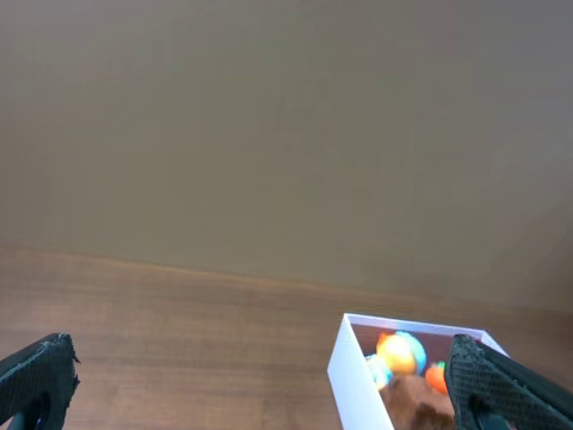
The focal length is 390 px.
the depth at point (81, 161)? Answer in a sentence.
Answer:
The distance from the camera to point (81, 161) comes out to 59.5 cm.
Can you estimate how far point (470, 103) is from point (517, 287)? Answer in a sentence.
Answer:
As the crow flies, point (517, 287) to point (470, 103) is 38.6 cm.
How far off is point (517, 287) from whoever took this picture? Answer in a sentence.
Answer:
The distance from the camera to point (517, 287) comes out to 78.3 cm.
